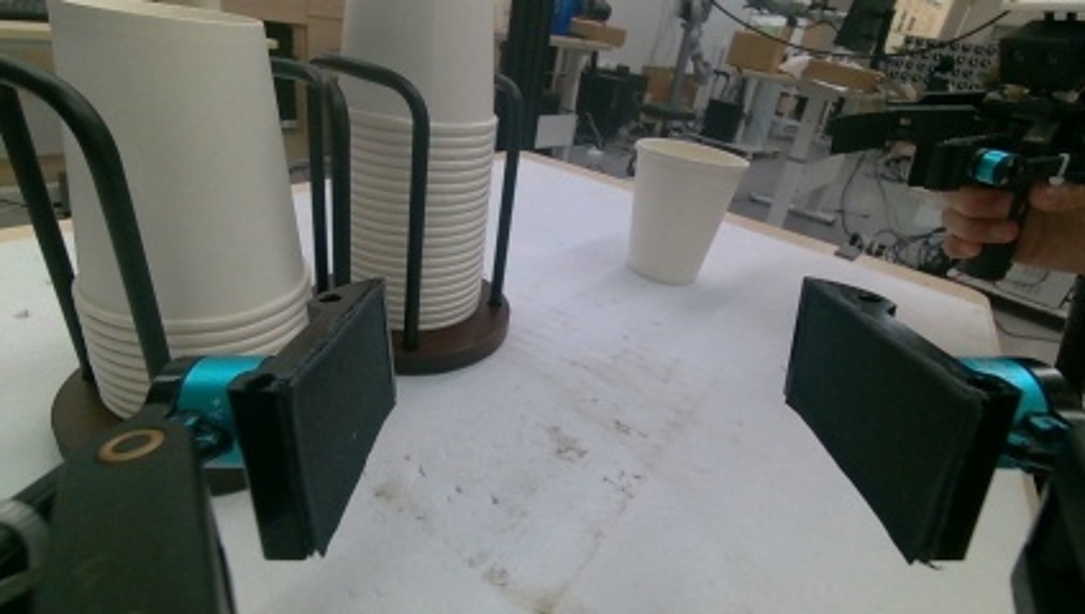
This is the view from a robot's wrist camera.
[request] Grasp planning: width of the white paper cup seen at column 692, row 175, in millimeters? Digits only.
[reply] 62
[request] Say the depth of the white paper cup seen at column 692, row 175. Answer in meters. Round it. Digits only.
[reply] 0.36
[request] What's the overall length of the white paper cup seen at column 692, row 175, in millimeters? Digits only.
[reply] 103
